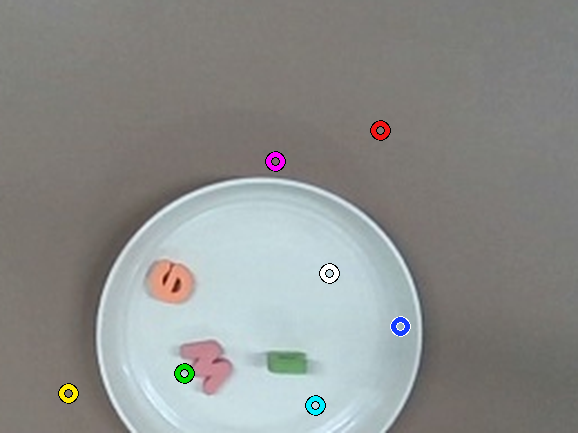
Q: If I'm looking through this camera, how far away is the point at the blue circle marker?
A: 53.5cm
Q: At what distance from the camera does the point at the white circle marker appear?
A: 53.7cm
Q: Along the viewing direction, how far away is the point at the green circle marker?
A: 54.1cm
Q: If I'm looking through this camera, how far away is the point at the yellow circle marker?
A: 54.4cm
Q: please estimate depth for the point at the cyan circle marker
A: 55.0cm
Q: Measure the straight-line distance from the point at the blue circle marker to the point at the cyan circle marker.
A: 7.5cm
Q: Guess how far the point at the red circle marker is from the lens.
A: 53.3cm
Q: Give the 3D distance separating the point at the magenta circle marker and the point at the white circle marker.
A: 7.6cm
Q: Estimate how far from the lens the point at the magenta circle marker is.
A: 53.1cm
